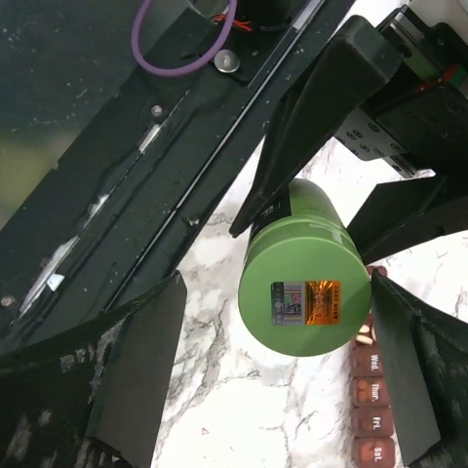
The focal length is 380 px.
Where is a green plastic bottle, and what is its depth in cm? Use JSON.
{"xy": [304, 288], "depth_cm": 13.8}
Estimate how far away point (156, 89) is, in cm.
42.3
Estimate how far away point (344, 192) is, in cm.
44.8
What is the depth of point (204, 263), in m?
0.40
